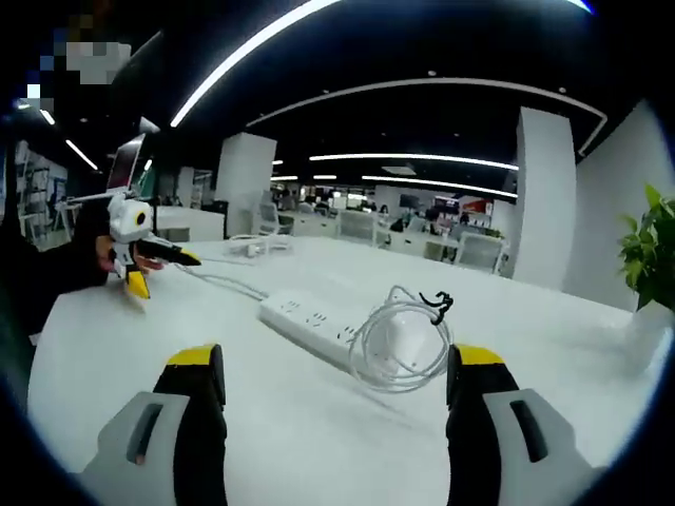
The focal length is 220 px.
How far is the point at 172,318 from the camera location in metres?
0.236

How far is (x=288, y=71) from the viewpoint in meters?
2.217

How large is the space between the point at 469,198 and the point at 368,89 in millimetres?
3582

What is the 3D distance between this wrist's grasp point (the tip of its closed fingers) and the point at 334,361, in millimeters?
112

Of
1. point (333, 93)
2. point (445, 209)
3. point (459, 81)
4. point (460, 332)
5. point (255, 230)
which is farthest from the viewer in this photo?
point (445, 209)

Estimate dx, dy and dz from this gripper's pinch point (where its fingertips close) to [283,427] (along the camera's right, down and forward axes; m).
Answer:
(-0.052, 0.080, 0.002)

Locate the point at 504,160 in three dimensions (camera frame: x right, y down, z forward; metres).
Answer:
(3.246, -1.766, 3.110)

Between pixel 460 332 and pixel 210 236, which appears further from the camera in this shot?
pixel 210 236

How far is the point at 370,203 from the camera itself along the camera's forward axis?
16.292 ft

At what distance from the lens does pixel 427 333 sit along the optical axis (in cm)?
29.9

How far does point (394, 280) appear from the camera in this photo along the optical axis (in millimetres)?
548

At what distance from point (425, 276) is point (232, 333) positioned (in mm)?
541

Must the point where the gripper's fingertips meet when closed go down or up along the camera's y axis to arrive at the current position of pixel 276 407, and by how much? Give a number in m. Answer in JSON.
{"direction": "down", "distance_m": 0.076}

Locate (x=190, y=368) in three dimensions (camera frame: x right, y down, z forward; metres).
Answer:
(-0.062, 0.050, 0.071)

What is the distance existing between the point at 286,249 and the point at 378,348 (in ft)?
1.936

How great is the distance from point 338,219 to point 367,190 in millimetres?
2755

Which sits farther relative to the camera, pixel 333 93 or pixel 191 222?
pixel 333 93

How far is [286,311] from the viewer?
273 millimetres

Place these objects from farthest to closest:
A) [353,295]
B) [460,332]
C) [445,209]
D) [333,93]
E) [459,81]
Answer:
[445,209] > [333,93] > [459,81] > [353,295] > [460,332]

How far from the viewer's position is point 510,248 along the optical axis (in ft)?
7.266

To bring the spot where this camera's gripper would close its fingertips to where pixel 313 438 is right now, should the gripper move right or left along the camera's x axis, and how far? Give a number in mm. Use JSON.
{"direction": "left", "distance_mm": 28}

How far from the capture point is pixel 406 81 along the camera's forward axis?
2059 mm

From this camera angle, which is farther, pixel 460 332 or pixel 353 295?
pixel 353 295

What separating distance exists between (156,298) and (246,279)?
19.6 centimetres

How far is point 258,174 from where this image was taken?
482.9 centimetres

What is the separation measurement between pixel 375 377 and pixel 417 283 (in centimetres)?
40.5

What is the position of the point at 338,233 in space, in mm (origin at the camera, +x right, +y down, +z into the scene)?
(24, -216, 2540)
